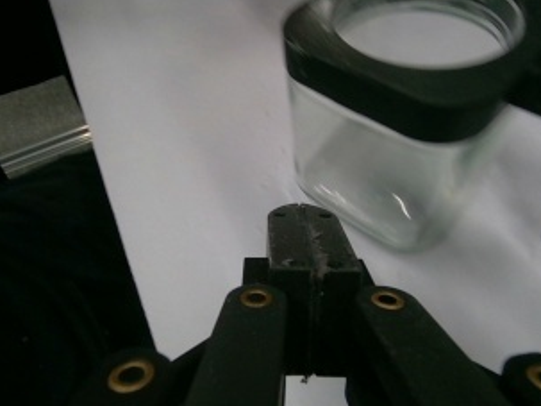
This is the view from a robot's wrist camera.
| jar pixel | <391, 106> |
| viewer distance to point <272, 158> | 20 cm |
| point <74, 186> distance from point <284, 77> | 20 cm |
